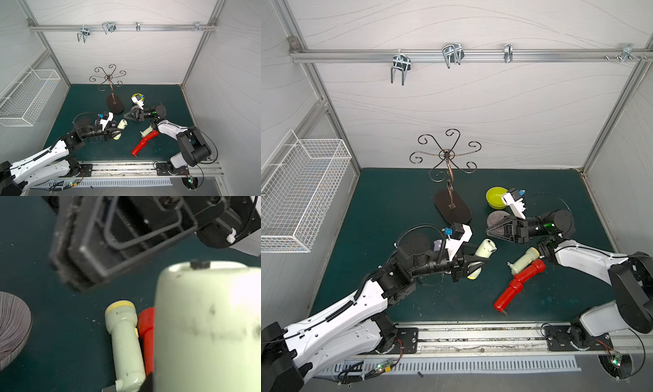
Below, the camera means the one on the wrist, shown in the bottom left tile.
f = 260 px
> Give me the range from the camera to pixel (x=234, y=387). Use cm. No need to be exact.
7cm
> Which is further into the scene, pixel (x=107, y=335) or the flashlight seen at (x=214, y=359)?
pixel (x=107, y=335)
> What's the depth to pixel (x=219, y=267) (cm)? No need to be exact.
7cm
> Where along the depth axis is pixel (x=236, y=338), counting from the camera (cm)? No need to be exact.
6cm
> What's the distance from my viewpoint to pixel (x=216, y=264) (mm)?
73mm
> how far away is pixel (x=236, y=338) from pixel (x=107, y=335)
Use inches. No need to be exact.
15in
